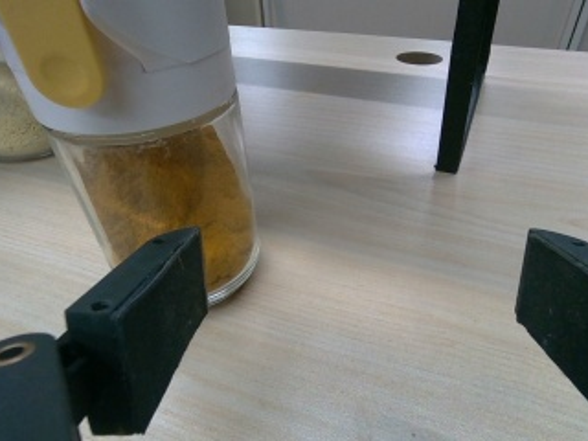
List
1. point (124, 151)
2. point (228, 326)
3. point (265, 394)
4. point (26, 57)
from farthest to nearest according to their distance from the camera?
point (228, 326) → point (265, 394) → point (124, 151) → point (26, 57)

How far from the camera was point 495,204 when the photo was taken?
19.6cm

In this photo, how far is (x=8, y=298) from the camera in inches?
6.67

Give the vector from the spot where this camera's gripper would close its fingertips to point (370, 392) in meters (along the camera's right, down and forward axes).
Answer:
(0.007, 0.048, 0.014)

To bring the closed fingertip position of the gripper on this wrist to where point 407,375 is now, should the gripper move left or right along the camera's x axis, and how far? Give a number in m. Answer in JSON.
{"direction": "right", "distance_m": 0.020}

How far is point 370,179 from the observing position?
8.70 inches

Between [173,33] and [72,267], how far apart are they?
127mm

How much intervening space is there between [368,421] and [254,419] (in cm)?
3.4

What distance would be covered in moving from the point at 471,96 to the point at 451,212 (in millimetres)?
57

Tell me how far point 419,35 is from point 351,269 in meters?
1.340

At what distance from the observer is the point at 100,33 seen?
86mm

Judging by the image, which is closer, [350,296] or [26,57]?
[26,57]

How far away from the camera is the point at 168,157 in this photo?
0.364ft

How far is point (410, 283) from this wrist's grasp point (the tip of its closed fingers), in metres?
0.060

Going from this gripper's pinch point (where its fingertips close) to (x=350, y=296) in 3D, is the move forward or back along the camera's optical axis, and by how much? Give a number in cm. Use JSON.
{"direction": "forward", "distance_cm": 4.5}

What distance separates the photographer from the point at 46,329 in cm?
15.5

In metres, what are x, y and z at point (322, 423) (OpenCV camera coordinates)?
(0.009, 0.061, 0.119)

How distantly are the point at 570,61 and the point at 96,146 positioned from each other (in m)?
0.424

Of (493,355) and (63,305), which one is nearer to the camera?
(493,355)

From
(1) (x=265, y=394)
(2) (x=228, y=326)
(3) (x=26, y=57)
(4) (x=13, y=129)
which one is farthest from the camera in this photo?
(4) (x=13, y=129)

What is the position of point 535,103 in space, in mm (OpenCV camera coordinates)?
(183, -88, 288)

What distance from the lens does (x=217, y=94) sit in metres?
0.112

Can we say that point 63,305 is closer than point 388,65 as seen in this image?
Yes

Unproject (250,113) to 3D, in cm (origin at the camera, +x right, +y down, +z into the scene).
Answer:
(-3.1, -7.9, 29.8)

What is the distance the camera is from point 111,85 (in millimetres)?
95

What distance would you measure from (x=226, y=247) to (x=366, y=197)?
0.308 feet

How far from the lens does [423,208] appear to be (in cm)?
19.7
